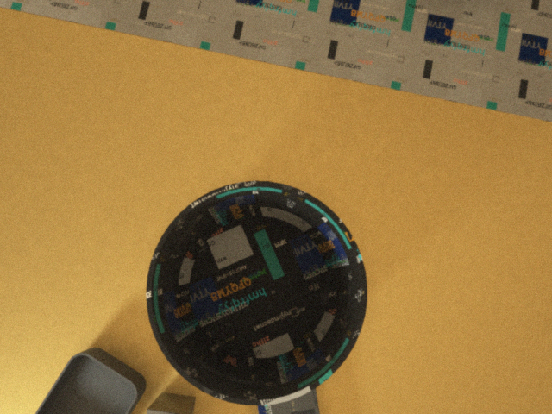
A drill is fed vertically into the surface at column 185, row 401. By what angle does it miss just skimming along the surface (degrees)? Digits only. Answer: 0
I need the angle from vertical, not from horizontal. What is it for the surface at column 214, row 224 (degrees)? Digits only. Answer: 11
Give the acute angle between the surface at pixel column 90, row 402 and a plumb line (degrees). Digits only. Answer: 90
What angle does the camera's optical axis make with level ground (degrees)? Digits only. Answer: 82
